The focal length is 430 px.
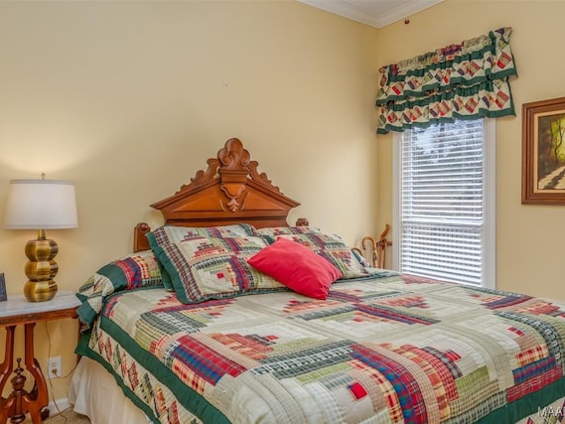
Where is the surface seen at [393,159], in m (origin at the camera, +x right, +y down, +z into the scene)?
(1.04, -0.49, 3.97)

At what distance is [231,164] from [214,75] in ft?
2.15

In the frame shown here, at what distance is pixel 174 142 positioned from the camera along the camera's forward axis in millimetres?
2922

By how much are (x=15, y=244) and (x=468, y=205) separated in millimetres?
3156

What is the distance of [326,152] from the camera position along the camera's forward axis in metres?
3.74

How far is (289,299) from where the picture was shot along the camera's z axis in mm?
2211

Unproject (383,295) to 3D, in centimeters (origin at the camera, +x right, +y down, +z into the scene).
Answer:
(54, 45, 228)

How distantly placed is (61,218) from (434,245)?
2.87 meters

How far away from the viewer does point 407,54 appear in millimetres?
3814

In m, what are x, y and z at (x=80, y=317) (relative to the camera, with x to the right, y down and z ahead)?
(-1.03, 0.54, 2.18)

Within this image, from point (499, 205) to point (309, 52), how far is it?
77.3 inches

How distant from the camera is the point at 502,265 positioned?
3201 millimetres

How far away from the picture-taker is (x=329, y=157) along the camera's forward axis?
377cm

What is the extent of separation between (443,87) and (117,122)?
250cm

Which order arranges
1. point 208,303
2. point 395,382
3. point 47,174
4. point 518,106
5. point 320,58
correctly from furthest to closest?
point 320,58 > point 518,106 > point 47,174 > point 208,303 > point 395,382

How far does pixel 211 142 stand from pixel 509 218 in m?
2.26

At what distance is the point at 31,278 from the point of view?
7.28ft

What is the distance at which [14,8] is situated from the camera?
237cm

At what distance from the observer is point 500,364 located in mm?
1476

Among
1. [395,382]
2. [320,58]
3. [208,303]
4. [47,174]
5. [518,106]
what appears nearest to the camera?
[395,382]

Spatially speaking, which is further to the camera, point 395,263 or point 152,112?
point 395,263

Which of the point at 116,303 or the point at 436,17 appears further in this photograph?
the point at 436,17

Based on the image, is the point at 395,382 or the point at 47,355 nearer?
the point at 395,382
